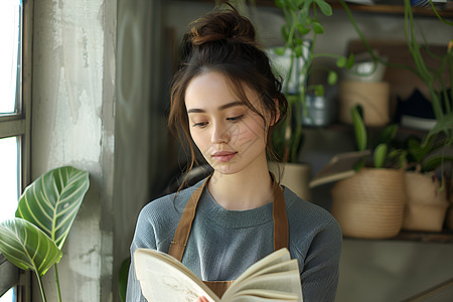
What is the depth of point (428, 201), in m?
1.807
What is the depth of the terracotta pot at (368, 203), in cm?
173.4
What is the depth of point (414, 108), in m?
1.936
